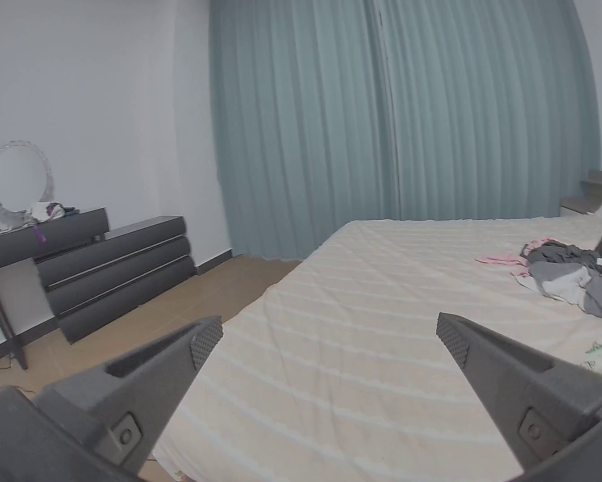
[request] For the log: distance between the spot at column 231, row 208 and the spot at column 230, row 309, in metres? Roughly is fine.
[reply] Roughly 1.1 m.
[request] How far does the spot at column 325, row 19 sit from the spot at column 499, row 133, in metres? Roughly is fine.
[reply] Roughly 1.6 m.
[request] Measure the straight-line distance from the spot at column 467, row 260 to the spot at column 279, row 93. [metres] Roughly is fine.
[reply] Roughly 1.8 m in a straight line.
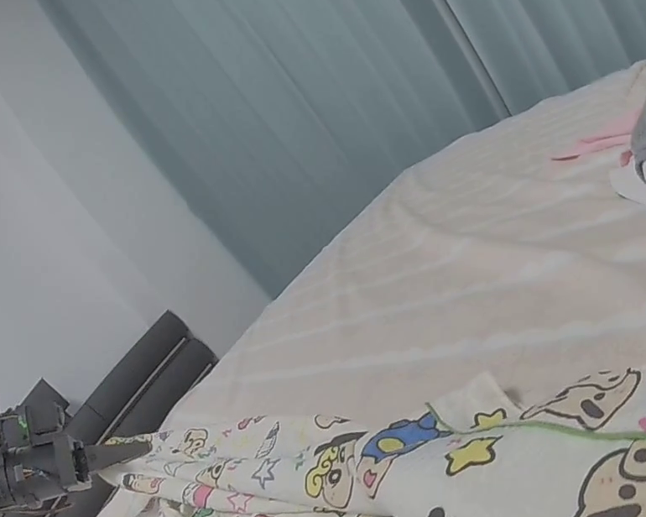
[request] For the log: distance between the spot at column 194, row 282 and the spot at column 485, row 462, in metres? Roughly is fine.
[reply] Roughly 2.4 m.
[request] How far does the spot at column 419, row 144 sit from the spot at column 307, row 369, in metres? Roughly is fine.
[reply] Roughly 1.3 m.
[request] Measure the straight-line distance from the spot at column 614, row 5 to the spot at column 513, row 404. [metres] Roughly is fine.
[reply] Roughly 1.3 m in a straight line.
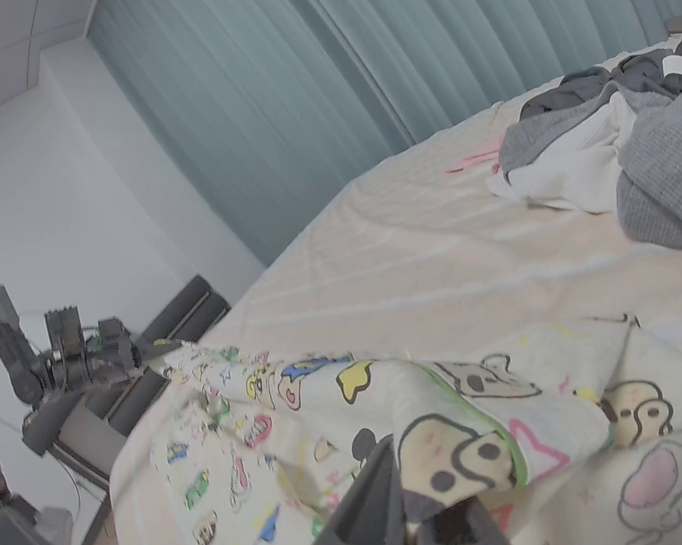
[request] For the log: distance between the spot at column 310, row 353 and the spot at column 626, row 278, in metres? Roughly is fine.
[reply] Roughly 0.3 m.
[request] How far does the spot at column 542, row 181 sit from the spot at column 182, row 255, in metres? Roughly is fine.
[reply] Roughly 2.4 m.
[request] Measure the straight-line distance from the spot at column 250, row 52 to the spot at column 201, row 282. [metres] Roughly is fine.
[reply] Roughly 1.6 m in a straight line.
